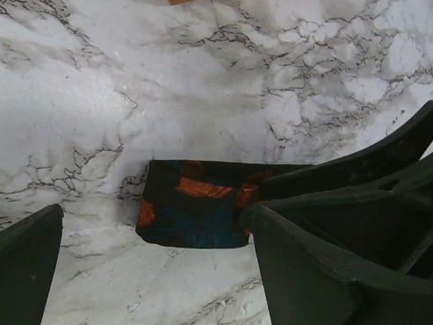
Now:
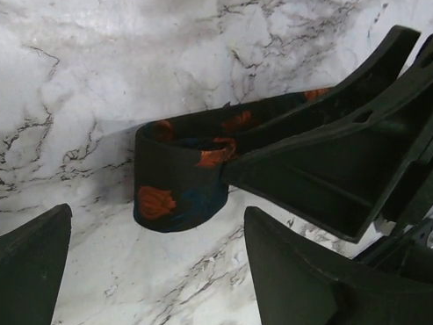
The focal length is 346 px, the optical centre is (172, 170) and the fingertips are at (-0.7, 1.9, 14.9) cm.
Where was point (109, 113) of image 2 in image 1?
[165, 153]
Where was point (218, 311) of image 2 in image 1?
out of view
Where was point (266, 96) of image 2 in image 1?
[291, 163]
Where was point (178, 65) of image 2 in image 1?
[224, 127]
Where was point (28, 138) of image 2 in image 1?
[101, 159]
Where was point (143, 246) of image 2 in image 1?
[168, 273]
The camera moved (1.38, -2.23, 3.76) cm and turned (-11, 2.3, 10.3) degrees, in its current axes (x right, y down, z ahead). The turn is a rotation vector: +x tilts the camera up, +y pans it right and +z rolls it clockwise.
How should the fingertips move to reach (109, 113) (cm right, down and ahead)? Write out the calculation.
Same point in image 1: (165, 153)
Lens distortion: small
Corrected for the turn = (165, 153) rotated by (11, -2.3, -10.3) degrees = (142, 88)
Disparity in x = 142 - 109 = 33 px
Pixels from centre = 142 - 172 = -30 px
Depth = (focal length * move right - pixels from centre * move ahead) / disparity = (346 * 1.38 - (-30) * 3.76) / 33 = (477.48 - (-112.8)) / 33 = 590.28 / 33 = 17.9 cm
Right of the camera = (x - centre x) * depth / focal length = (109 - 172) * 17.9 / 346 = -3.3 cm
Down from the camera = (y - centre y) * depth / focal length = (113 - 170) * 17.9 / 346 = -2.9 cm
From the fingertips = (right, down, depth) - fingertips = (-3.3, -2.9, 17.9) - (-0.7, 1.9, 14.9) = (-2.6, -4.8, 3.0) cm
Between the fingers? no
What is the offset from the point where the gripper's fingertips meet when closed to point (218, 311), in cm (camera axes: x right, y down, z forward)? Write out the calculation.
Same point in image 1: out of view, so can't triangulate
Estimated depth ~ 27.6 cm
Right of the camera = (x - centre x) * depth / focal length = (218 - 172) * 27.6 / 346 = 3.7 cm
Down from the camera = (y - centre y) * depth / focal length = (311 - 170) * 27.6 / 346 = 11.2 cm
From the fingertips = (right, down, depth) - fingertips = (3.7, 11.2, 27.6) - (-0.7, 1.9, 14.9) = (4.4, 9.3, 12.7) cm
Between the fingers? no
